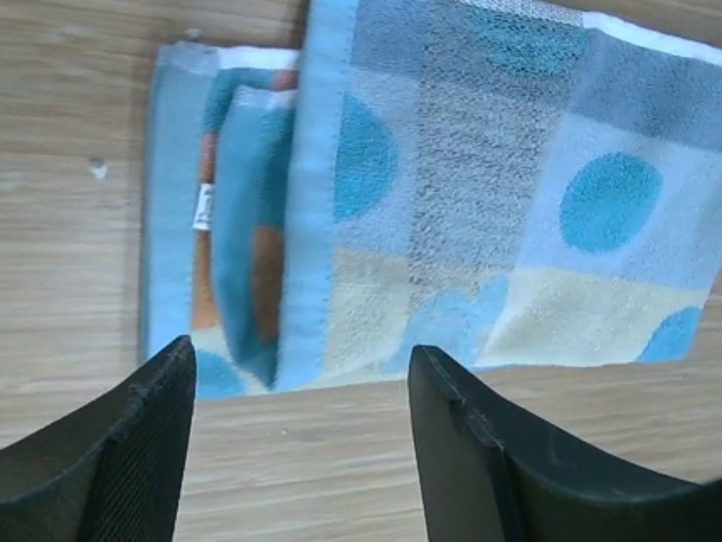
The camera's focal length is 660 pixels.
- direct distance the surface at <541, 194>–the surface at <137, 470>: 206mm
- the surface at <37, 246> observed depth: 207mm
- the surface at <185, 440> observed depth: 129mm
